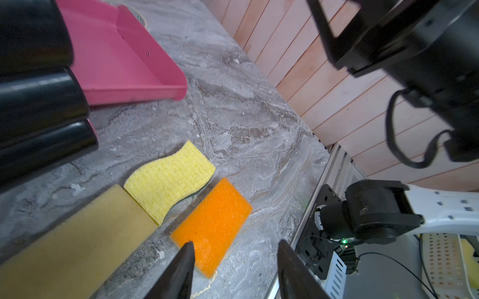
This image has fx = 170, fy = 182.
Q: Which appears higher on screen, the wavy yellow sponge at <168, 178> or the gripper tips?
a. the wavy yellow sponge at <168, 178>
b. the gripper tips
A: a
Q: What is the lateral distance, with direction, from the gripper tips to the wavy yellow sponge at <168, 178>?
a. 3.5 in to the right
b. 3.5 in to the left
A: b
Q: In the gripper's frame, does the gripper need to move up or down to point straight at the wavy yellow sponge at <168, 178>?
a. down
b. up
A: a
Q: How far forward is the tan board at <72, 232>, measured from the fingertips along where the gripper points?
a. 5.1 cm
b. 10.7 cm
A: a
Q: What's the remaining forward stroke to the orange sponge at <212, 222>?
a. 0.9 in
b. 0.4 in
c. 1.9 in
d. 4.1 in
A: d
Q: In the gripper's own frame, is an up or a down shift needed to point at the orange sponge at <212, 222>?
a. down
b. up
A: a
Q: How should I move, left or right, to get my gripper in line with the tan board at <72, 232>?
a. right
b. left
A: b
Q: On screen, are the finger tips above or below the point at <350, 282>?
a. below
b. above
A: b
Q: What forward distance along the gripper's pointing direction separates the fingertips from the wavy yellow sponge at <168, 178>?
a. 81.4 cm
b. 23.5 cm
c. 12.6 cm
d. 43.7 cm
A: c
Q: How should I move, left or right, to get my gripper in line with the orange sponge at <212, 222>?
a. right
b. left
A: b
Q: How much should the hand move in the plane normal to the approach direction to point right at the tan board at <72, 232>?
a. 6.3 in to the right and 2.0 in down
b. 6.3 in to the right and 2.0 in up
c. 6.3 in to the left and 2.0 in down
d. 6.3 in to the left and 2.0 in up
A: c
